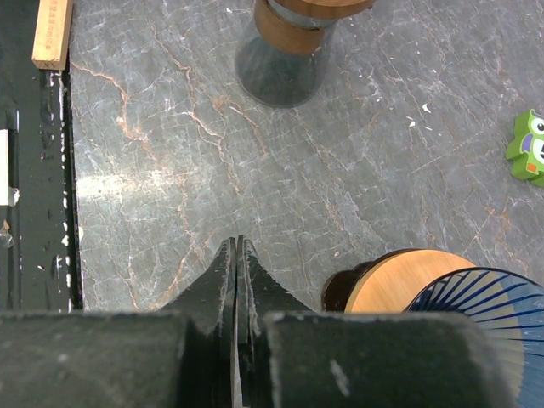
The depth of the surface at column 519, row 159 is 387 millimetres.
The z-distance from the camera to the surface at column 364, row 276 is 251 millimetres.
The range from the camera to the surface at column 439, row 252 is 256 millimetres.
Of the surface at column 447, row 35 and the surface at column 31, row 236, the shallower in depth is the surface at column 31, row 236.
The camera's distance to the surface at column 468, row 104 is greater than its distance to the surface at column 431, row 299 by 185 millimetres.
